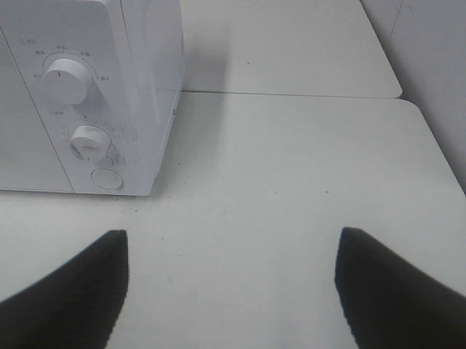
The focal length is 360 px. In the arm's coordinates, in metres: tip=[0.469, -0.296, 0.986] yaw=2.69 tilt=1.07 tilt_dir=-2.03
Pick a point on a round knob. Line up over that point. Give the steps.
Round knob: at (67, 78)
Going straight down, the gripper lands: below the picture
Error right in the picture ≈ -0.134 m
Error up in the picture ≈ 0.198 m
Picture right, in the arm's axes = (cos(yaw), sin(yaw)) = (cos(2.69), sin(2.69)) = (-0.900, 0.436)
Picture up, in the arm's axes = (-sin(yaw), cos(yaw)) = (-0.436, -0.900)
Move = error right × picture right + error up × picture up = -0.134 × (-0.900, 0.436) + 0.198 × (-0.436, -0.900) = (0.034, -0.237) m
Goal = tip + move = (0.469, -0.296) + (0.034, -0.237) = (0.503, -0.533) m
Distance to move = √(0.034² + (-0.237)²) = 0.239 m
Lined up before moving (within 0.02 m)? 0.239 ≥ 0.02, so no
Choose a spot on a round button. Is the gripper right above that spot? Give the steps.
Round button: at (109, 179)
Going straight down, the gripper lands: below the picture
Error right in the picture ≈ -0.133 m
Error up in the picture ≈ 0.202 m
Picture right, in the arm's axes = (cos(yaw), sin(yaw)) = (cos(2.69), sin(2.69)) = (-0.900, 0.436)
Picture up, in the arm's axes = (-sin(yaw), cos(yaw)) = (-0.436, -0.900)
Move = error right × picture right + error up × picture up = -0.133 × (-0.900, 0.436) + 0.202 × (-0.436, -0.900) = (0.032, -0.240) m
Goal = tip + move = (0.469, -0.296) + (0.032, -0.240) = (0.501, -0.536) m
Distance to move = √(0.032² + (-0.240)²) = 0.242 m
Lined up (within 0.02 m)? 0.242 ≥ 0.02, so no
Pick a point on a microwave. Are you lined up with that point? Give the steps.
Microwave: at (92, 68)
Going straight down, the gripper lands: below the picture
Error right in the picture ≈ -0.116 m
Error up in the picture ≈ 0.213 m
Picture right, in the arm's axes = (cos(yaw), sin(yaw)) = (cos(2.69), sin(2.69)) = (-0.900, 0.436)
Picture up, in the arm's axes = (-sin(yaw), cos(yaw)) = (-0.436, -0.900)
Move = error right × picture right + error up × picture up = -0.116 × (-0.900, 0.436) + 0.213 × (-0.436, -0.900) = (0.012, -0.242) m
Goal = tip + move = (0.469, -0.296) + (0.012, -0.242) = (0.481, -0.538) m
Distance to move = √(0.012² + (-0.242)²) = 0.242 m
Lined up (within 0.02 m)? 0.242 ≥ 0.02, so no
